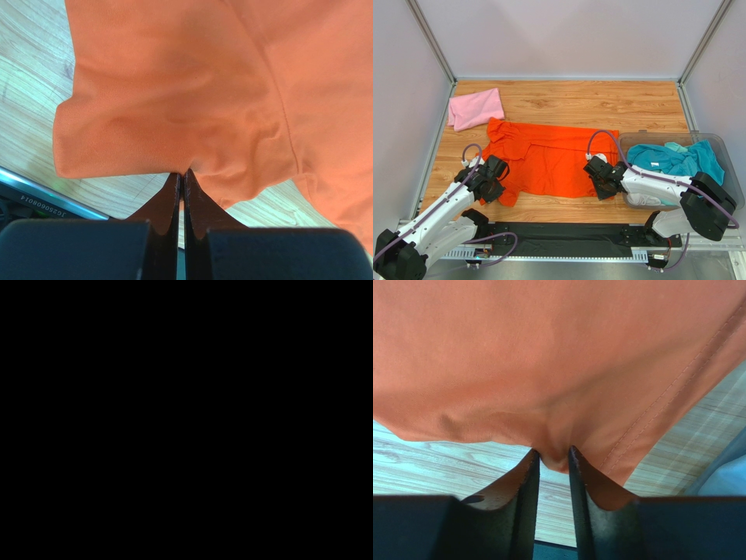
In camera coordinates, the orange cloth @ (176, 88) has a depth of 15.4 centimeters.
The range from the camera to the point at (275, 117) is 17.6 centimeters.
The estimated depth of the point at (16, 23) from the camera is 13.6 centimeters.
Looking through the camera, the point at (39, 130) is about 16.6 centimeters away.
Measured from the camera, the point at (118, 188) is 19.3 centimeters away.
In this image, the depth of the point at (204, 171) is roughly 17.2 centimeters.
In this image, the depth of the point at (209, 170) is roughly 17.3 centimeters.
